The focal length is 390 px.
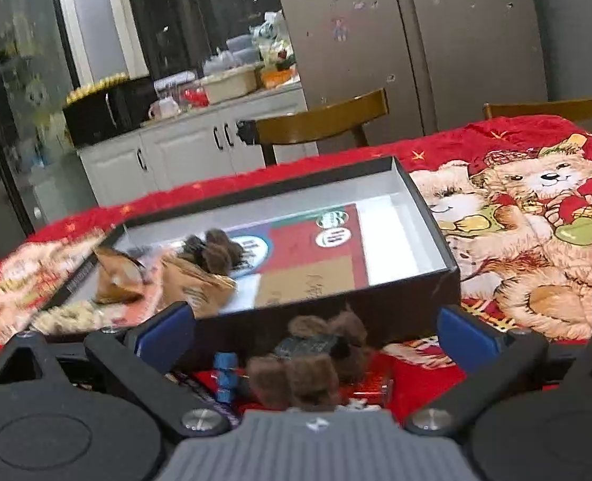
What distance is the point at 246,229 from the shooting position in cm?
39.2

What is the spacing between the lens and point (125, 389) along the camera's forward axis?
69 mm

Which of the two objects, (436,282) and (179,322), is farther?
(436,282)

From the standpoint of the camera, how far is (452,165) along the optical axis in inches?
15.77

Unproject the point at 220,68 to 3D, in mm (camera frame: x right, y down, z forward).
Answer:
(-362, -791, 1693)

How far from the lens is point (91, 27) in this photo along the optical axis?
1951 mm

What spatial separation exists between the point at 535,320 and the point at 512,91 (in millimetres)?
1311

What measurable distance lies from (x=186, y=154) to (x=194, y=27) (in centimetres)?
82.0

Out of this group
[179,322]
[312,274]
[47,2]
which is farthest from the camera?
[47,2]

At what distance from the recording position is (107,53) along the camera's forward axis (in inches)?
79.85

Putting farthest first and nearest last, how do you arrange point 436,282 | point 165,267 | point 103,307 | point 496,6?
1. point 496,6
2. point 103,307
3. point 165,267
4. point 436,282

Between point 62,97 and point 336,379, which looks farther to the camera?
point 62,97

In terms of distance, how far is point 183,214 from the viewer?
42.1 centimetres

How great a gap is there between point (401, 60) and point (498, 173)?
1021mm

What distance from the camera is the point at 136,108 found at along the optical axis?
187.6cm

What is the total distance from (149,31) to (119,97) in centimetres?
59.2

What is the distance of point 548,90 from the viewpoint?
1.223 m

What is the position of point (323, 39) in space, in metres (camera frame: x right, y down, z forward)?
(0.088, -0.678, 1.210)

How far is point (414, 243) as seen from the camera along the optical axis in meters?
0.285

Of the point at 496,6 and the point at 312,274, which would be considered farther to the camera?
the point at 496,6

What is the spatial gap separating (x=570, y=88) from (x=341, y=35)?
2.771 ft

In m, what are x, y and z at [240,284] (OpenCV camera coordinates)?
(-0.043, 0.034, 0.306)

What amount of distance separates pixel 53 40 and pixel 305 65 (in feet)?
5.725
